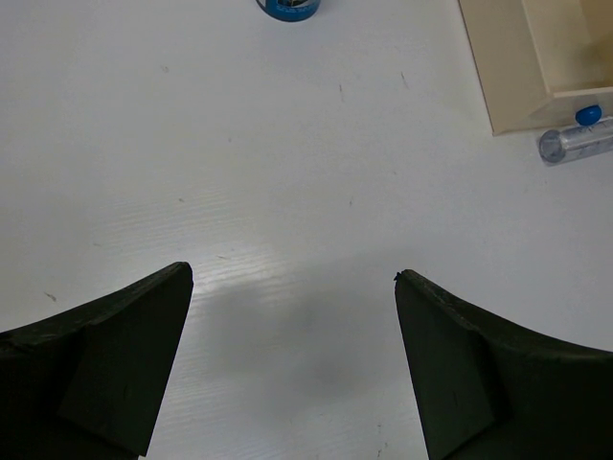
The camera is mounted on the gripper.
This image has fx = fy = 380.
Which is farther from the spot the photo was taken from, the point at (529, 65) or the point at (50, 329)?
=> point at (529, 65)
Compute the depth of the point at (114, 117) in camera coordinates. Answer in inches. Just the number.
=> 12.0
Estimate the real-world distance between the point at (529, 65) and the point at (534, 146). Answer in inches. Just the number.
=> 3.5
